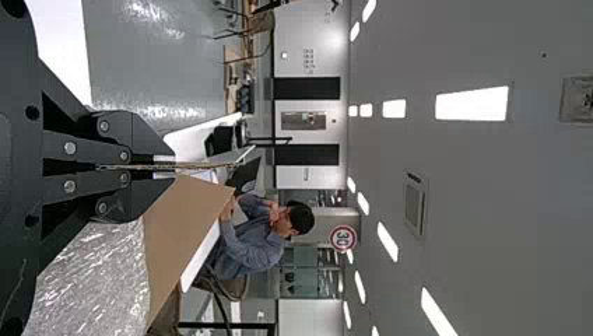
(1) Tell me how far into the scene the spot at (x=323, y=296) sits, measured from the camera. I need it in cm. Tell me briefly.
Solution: Approximately 1093 centimeters.
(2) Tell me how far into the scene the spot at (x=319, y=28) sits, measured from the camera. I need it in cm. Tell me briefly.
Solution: Approximately 949 centimeters.
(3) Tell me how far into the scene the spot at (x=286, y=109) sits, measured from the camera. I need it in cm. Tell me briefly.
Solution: Approximately 1004 centimeters.
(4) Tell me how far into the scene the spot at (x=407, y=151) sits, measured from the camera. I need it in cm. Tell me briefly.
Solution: Approximately 448 centimeters.
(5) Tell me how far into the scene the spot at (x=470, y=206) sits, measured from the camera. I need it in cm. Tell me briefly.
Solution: Approximately 283 centimeters.
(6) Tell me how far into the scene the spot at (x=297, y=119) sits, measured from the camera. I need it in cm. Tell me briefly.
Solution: Approximately 1008 centimeters.
